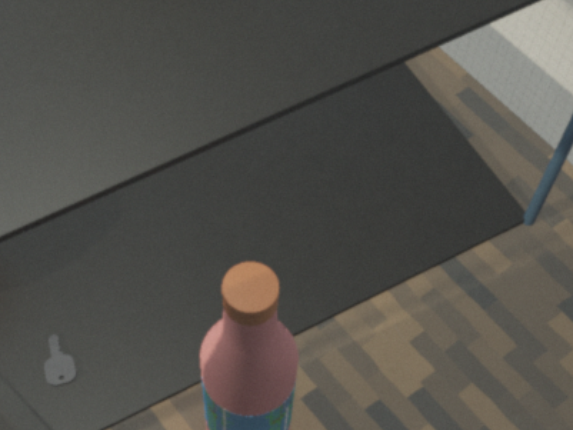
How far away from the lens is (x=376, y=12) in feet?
1.770

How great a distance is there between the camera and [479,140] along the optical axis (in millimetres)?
867

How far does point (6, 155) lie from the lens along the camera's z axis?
0.484m

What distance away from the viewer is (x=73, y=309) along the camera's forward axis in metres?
0.763

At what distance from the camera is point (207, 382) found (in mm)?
598

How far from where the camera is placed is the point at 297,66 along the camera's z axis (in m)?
0.519
